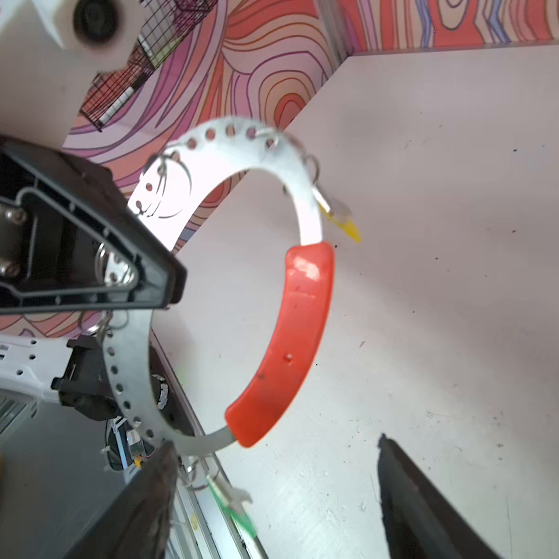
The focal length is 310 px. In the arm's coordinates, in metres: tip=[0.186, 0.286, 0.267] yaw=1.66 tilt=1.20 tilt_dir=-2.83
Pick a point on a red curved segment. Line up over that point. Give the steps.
Red curved segment: pixel (260, 406)
Going straight down, the gripper lands at: (412, 515)
Gap right in the picture ~ -0.011 m
Gap up in the picture ~ 0.020 m
Picture right, in the arm's axes = (cos(yaw), sin(yaw)) = (cos(1.66), sin(1.66)) = (-0.089, 0.996)
Picture up, in the arm's axes = (-sin(yaw), cos(yaw)) = (-0.996, -0.089)
Move = gap right * picture right + gap up * picture up = -0.011 * (-0.089, 0.996) + 0.020 * (-0.996, -0.089) = (-0.019, -0.013) m
Target = tip + move = (0.186, 0.286) + (-0.019, -0.013) = (0.167, 0.273) m
Distance to move = sqrt((-0.019)**2 + (-0.013)**2) = 0.023 m
Lined up already (within 0.02 m)? 0.023 >= 0.02, so no
